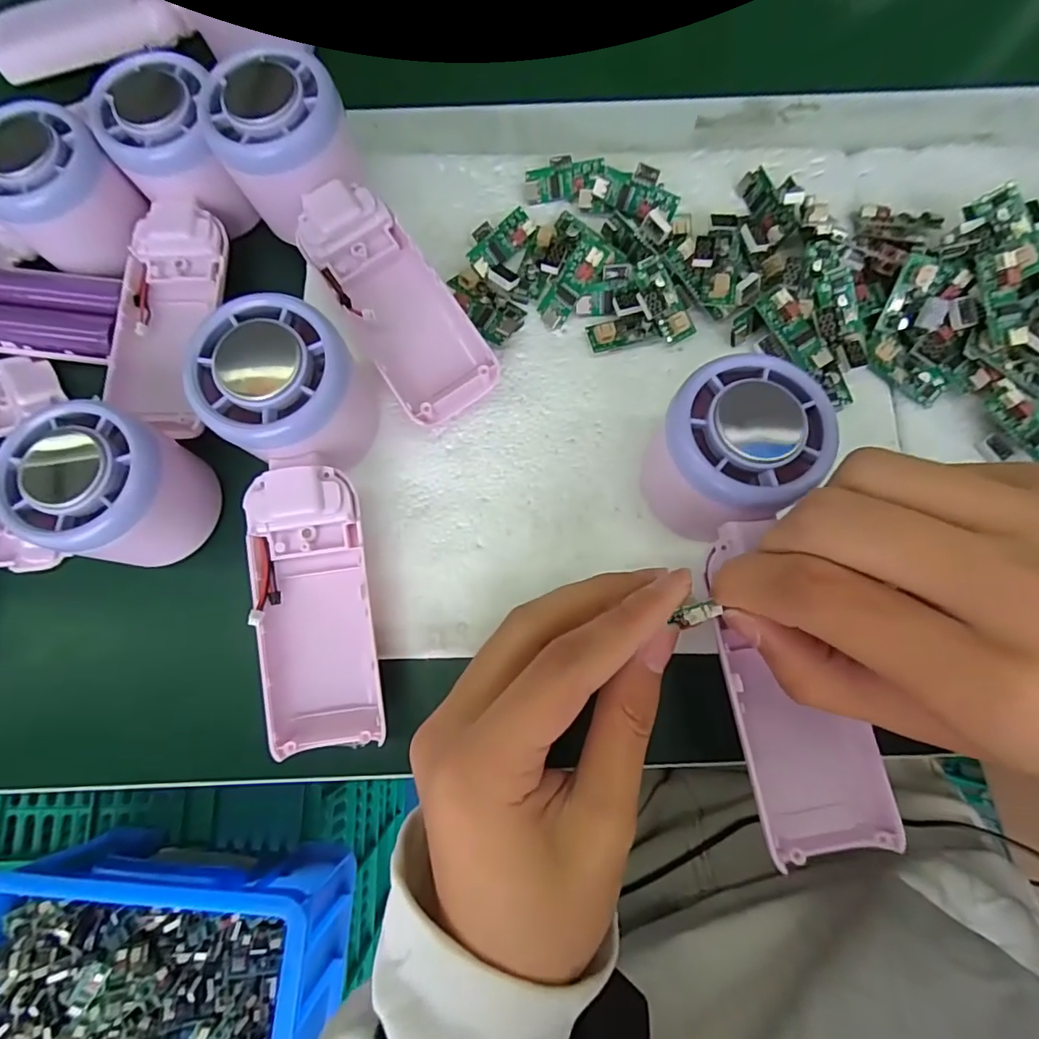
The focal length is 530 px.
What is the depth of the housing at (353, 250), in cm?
23.1
